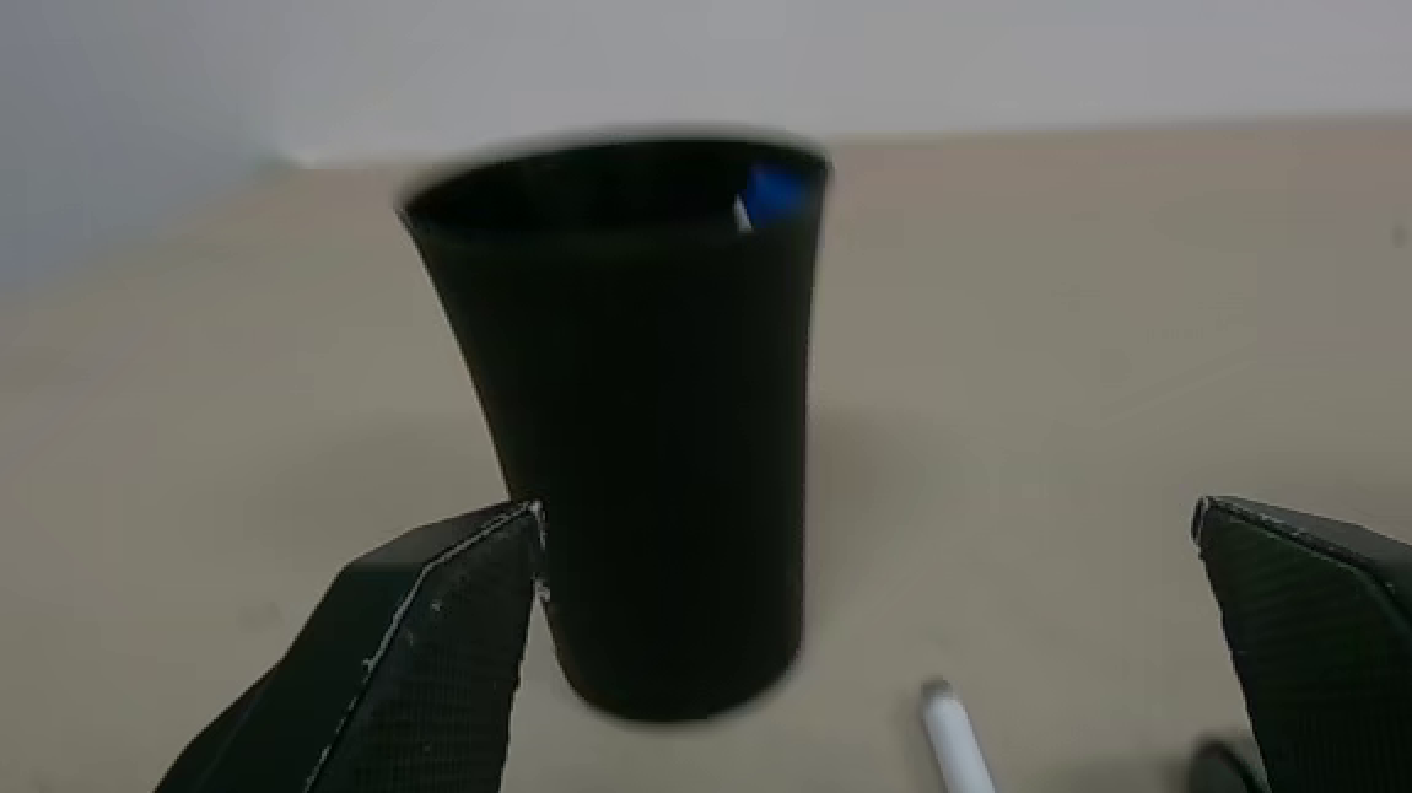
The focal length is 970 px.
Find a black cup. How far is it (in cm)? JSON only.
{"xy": [593, 369], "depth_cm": 18.2}
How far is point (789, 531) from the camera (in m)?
0.237
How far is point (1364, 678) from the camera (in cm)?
7.3
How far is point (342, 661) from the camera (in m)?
0.065
